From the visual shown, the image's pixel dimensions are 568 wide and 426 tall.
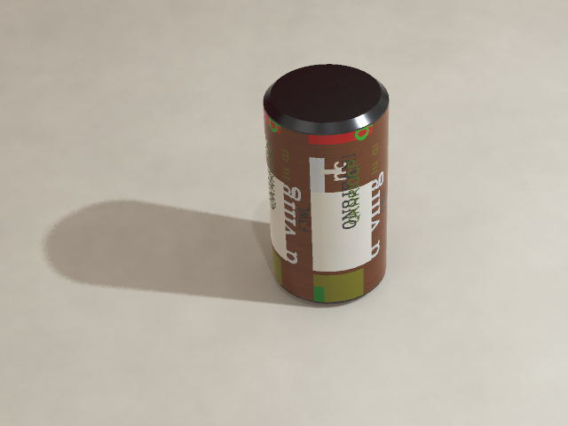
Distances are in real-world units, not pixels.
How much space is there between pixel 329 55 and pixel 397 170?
15.7 cm

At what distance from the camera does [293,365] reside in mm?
624

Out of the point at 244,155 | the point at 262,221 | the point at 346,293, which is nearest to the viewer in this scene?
the point at 346,293

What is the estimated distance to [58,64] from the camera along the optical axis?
0.888m

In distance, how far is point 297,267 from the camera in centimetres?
64.7

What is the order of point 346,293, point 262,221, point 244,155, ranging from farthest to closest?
point 244,155
point 262,221
point 346,293

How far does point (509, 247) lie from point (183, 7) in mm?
386

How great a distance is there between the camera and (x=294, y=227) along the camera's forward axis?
0.630 meters

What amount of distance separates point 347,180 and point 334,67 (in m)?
0.067

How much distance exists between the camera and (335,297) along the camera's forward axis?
653 mm

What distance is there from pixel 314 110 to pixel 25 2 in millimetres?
458

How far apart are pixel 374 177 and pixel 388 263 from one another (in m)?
0.088

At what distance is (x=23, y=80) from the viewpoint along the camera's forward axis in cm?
87.1

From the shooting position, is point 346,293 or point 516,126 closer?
point 346,293

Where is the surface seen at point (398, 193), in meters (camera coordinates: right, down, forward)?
(0.073, -0.012, 0.741)

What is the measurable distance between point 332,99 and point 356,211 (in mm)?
61

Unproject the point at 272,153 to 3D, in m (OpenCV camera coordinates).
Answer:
(-0.006, -0.031, 0.614)

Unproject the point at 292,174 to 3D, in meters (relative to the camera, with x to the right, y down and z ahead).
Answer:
(0.004, -0.020, 0.609)

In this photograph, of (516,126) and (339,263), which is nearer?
(339,263)

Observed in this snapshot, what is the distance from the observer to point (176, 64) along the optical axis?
2.891ft

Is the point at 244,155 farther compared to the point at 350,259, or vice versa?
the point at 244,155

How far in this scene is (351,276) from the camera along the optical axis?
64.6 centimetres

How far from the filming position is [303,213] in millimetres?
621
